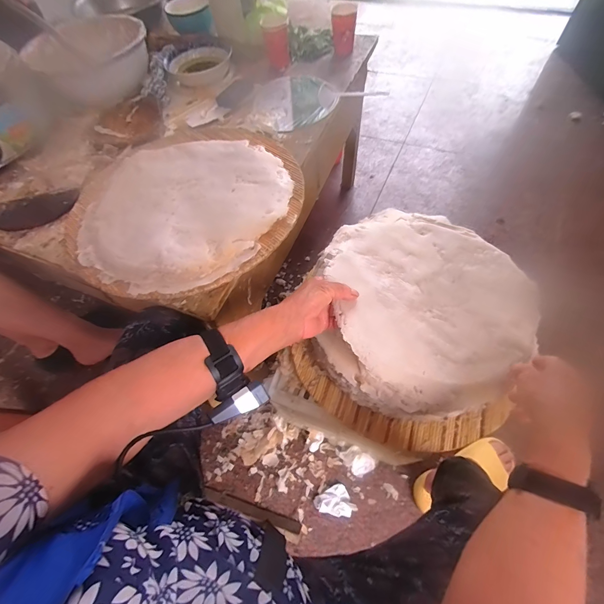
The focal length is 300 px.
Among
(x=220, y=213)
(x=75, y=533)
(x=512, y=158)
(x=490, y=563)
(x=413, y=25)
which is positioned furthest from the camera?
(x=413, y=25)

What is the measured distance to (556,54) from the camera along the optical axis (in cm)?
154.4

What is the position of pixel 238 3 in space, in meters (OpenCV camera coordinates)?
(-0.161, -0.758, 0.774)

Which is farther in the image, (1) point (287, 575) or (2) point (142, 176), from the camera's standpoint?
(2) point (142, 176)

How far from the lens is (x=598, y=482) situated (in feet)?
2.345

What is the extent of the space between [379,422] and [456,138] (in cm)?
129.5

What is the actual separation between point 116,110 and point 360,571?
953 millimetres

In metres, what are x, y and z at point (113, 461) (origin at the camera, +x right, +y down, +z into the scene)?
(-0.168, 0.142, 0.271)

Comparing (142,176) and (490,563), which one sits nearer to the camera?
(490,563)

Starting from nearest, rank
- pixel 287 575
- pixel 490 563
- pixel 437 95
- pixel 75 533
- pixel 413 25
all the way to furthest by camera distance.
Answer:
pixel 75 533
pixel 490 563
pixel 287 575
pixel 437 95
pixel 413 25

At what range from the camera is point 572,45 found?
1.447m

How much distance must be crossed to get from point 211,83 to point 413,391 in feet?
2.709

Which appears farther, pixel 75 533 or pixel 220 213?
pixel 220 213

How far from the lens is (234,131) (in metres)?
0.639

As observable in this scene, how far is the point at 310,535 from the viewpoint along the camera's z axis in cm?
67.9

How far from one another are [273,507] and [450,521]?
488 millimetres

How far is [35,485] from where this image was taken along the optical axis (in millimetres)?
196

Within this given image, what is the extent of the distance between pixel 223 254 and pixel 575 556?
0.501m

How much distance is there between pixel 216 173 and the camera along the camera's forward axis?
1.879 feet

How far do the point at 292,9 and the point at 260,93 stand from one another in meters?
1.706

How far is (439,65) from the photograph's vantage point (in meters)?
1.600

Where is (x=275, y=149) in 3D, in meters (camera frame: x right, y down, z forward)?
(-0.053, -0.306, 0.610)

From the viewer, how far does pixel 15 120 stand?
600 millimetres
